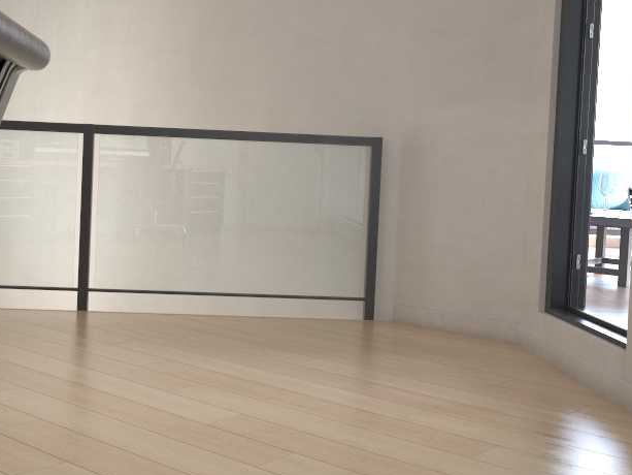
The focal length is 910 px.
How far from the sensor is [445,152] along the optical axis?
485 cm

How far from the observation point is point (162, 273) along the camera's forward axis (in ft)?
16.2

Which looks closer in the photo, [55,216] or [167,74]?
[55,216]

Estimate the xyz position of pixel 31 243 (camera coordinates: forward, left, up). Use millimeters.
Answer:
(4835, 1525, -31)

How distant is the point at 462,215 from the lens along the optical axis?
189 inches

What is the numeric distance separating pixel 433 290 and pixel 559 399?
144 cm

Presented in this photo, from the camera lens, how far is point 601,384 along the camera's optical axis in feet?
12.0

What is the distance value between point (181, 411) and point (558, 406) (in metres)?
1.39

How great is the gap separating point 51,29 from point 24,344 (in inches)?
146

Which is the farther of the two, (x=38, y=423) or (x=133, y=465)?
(x=38, y=423)

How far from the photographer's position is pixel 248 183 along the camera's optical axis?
495 centimetres

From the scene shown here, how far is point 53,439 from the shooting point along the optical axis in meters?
2.72

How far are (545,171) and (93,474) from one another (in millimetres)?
2689

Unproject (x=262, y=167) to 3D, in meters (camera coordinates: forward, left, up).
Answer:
(4.95, 0.29, 0.38)

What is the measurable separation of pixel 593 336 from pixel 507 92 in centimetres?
139

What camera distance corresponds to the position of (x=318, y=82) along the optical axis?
211 inches

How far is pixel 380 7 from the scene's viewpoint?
506 centimetres

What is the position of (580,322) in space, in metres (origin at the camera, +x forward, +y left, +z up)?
(4.00, -1.13, -0.36)

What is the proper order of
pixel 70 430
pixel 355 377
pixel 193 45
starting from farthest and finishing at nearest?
pixel 193 45 > pixel 355 377 > pixel 70 430

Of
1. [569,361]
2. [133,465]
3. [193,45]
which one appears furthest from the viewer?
[193,45]

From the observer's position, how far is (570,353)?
156 inches

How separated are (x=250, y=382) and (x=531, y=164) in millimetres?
1873

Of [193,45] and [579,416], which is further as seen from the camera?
[193,45]
